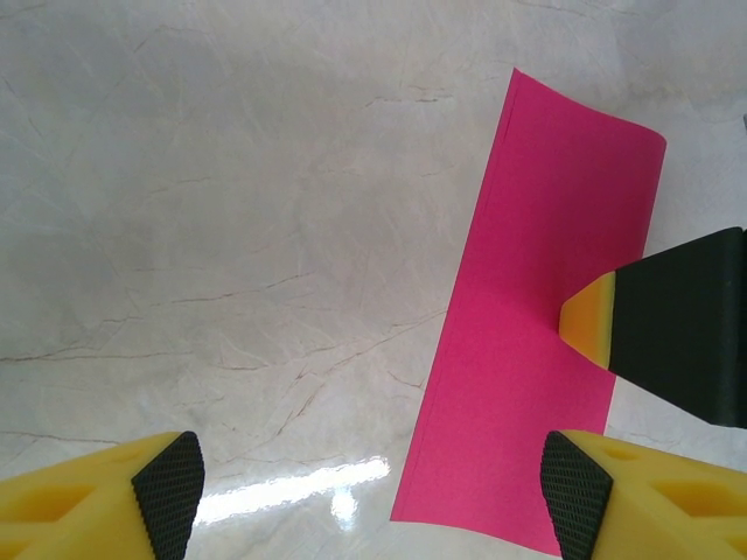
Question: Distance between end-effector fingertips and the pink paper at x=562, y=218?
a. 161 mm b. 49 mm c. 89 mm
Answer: a

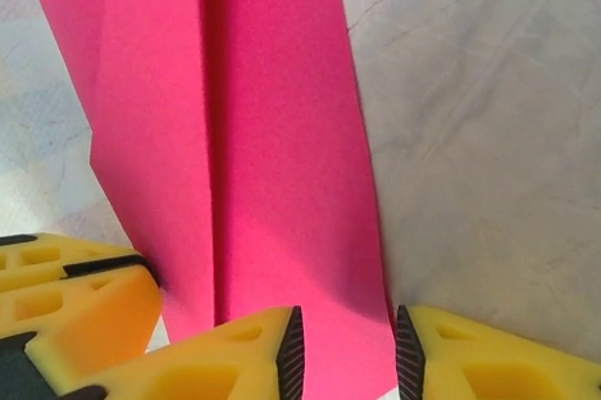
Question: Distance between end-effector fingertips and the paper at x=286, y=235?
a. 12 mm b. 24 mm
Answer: b

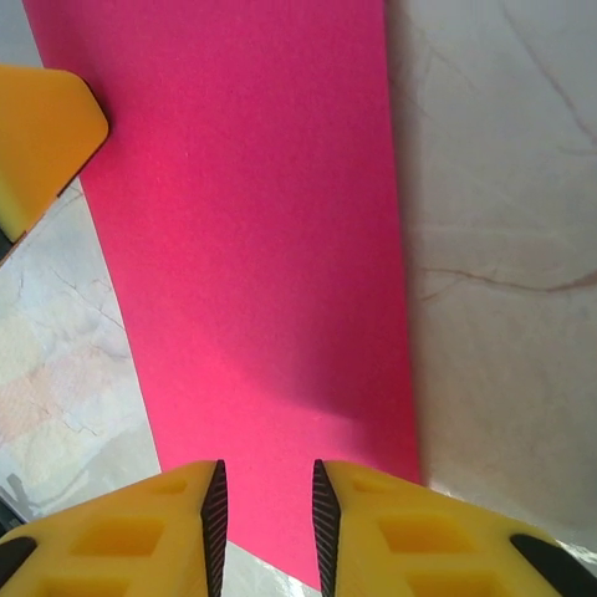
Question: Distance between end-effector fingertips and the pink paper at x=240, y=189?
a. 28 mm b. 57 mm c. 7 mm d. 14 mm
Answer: b

